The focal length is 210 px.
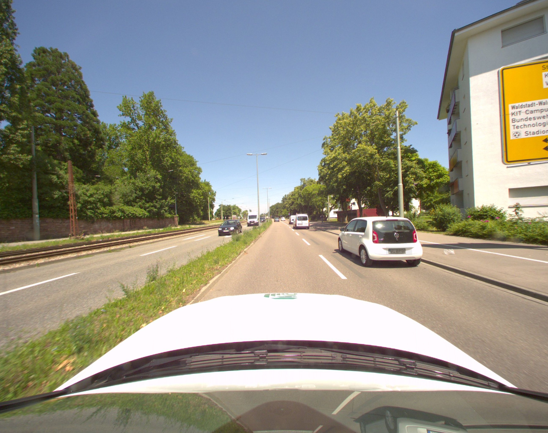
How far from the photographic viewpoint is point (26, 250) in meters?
13.8

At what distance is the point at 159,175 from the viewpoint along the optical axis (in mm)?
39217

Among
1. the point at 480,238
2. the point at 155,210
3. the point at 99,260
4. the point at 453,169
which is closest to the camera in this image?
the point at 99,260

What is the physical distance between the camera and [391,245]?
17.0 ft

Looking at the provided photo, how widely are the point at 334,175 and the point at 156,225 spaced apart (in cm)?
3295

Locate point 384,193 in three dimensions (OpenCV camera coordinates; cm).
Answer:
(1005, -202, 1933)

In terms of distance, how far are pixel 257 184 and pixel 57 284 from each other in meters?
19.2

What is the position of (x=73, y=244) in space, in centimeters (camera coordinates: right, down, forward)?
(-1689, 236, 1691)

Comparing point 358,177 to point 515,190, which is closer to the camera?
point 515,190

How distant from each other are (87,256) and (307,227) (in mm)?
18856

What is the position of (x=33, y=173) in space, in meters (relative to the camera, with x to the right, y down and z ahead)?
(-22.54, -3.83, 18.92)

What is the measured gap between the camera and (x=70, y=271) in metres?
7.13

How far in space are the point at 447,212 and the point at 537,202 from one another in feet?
20.1

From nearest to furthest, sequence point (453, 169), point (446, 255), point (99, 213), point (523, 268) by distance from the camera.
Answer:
point (523, 268)
point (446, 255)
point (453, 169)
point (99, 213)

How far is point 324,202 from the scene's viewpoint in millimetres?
46399

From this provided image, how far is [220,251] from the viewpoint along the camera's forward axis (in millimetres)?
8501

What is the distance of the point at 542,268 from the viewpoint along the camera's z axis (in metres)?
4.92

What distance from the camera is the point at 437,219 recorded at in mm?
13798

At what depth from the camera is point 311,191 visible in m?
48.6

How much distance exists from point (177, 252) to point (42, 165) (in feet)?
67.8

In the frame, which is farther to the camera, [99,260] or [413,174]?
[413,174]

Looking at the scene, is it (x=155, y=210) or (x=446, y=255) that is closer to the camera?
(x=446, y=255)

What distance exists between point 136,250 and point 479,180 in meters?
23.2
